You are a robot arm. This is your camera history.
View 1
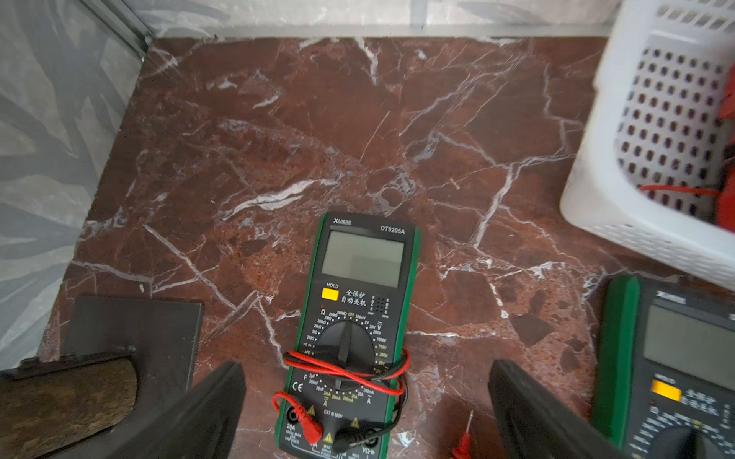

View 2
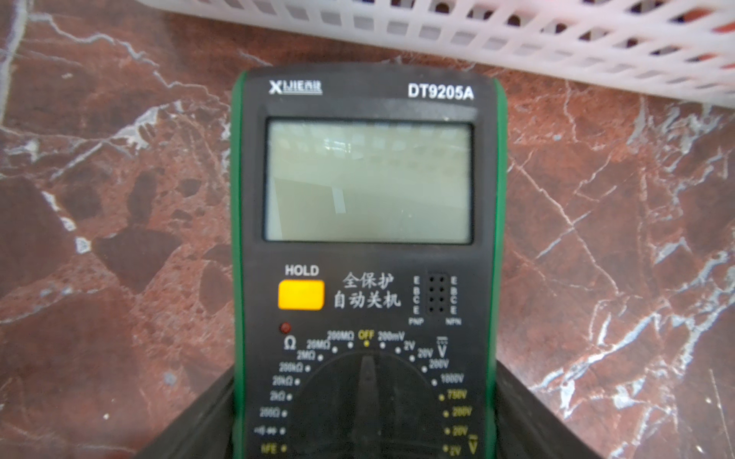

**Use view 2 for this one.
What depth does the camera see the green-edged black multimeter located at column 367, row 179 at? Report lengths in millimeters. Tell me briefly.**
The green-edged black multimeter located at column 367, row 179 sits about 78 millimetres away.

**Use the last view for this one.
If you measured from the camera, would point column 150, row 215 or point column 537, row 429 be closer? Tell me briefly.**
Point column 537, row 429, by the look of it.

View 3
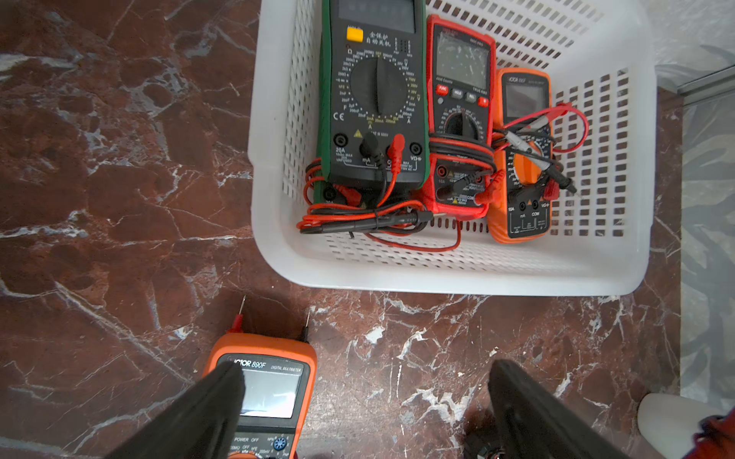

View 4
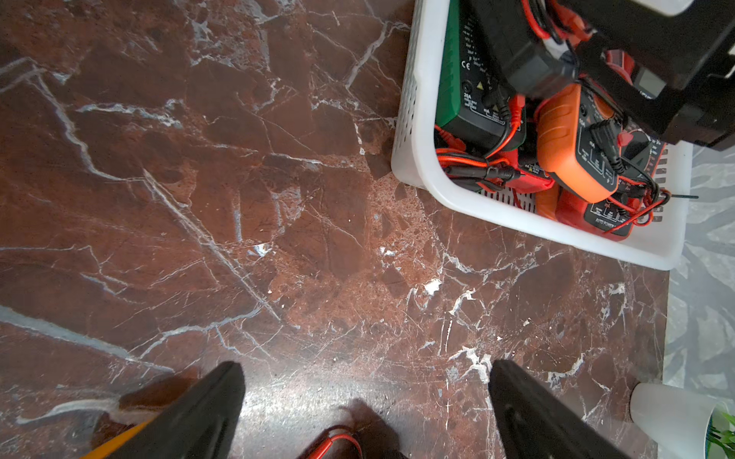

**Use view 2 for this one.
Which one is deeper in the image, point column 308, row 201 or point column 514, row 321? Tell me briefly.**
That would be point column 514, row 321.

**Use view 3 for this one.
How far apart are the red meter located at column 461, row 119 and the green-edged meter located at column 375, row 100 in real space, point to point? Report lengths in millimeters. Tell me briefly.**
roughly 93 millimetres

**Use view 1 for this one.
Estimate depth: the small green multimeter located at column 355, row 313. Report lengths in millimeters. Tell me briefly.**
The depth is 196 millimetres.

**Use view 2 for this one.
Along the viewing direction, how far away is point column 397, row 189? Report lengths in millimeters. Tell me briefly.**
The camera is 78 millimetres from point column 397, row 189.

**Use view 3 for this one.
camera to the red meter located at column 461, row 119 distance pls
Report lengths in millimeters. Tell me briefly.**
It's roughly 237 millimetres from the lens.

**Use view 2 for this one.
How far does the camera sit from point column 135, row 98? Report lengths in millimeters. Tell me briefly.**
101 millimetres or so.

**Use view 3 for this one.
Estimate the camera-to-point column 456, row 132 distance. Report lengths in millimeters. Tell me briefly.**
That's 236 millimetres.

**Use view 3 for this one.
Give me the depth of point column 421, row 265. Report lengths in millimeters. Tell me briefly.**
182 millimetres from the camera.

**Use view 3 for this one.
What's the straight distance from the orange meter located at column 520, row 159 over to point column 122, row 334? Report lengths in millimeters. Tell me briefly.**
They're about 395 millimetres apart.

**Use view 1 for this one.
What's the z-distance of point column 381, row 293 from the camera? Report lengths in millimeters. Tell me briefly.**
It's 198 millimetres away.

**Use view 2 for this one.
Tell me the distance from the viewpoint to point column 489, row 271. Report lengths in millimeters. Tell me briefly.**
About 77 millimetres.

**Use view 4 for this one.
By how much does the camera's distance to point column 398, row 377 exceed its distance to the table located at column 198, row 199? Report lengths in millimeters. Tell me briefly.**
Around 66 millimetres deeper.

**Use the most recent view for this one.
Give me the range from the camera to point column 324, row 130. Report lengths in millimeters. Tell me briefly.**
I'd estimate 227 millimetres.

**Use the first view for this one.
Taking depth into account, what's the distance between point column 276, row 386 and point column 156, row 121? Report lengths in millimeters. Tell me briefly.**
They're about 312 millimetres apart.

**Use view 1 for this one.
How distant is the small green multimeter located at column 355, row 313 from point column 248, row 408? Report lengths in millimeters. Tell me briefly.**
Somewhere around 128 millimetres.

